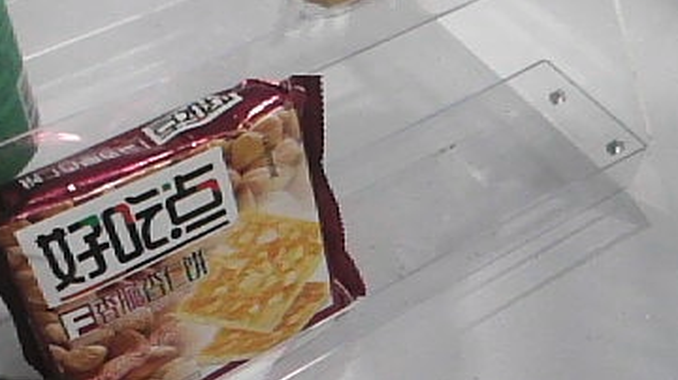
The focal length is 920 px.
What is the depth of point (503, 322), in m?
0.445
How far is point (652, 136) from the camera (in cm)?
52.1
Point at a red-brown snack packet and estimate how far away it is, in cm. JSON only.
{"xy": [161, 254], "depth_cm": 35.0}
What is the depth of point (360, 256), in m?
0.468
